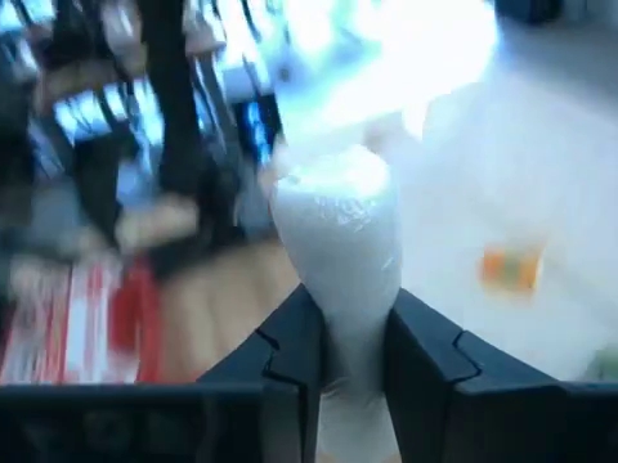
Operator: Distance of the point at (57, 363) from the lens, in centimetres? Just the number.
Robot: 44.3
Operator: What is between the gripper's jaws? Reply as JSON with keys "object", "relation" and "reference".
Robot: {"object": "white plastic-wrapped item", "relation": "between", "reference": "black gripper jaws"}
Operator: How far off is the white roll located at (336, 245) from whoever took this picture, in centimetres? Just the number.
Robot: 7.7
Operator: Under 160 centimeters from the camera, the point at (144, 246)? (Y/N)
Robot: Y
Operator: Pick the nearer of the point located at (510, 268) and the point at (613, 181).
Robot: point at (613, 181)
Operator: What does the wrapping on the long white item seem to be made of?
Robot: Clear, shiny plastic
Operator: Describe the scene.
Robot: Two black gripper jaws are in the foreground, with a long white wrapped item between them. The background is very blurry, with a pale surface on the right, a small orange and green item on it, and a red and white striped object at the lower left. Dark shapes and bright bluish light fill the upper left.
